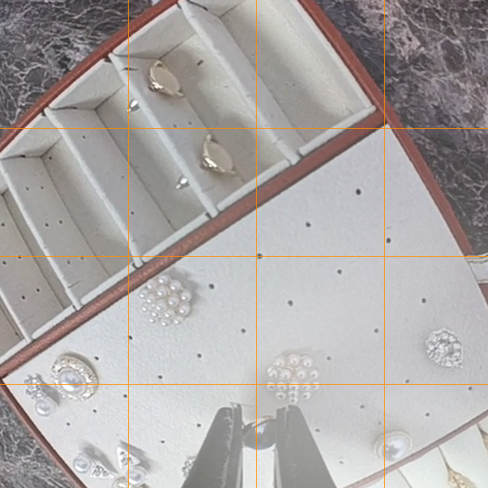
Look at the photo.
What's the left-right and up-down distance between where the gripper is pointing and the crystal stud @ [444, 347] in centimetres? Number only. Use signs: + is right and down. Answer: (5.0, -1.8)
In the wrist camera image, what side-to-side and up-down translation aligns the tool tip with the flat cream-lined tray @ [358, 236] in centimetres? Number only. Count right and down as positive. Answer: (2.4, -4.5)
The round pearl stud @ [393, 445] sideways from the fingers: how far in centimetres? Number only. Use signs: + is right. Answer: 3.9
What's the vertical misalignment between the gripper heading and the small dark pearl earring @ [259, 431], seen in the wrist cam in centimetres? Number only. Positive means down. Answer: 0.3
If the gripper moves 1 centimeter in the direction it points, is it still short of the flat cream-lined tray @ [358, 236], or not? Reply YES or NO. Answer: YES
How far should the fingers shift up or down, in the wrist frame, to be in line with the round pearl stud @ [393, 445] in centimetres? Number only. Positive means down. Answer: 1.1
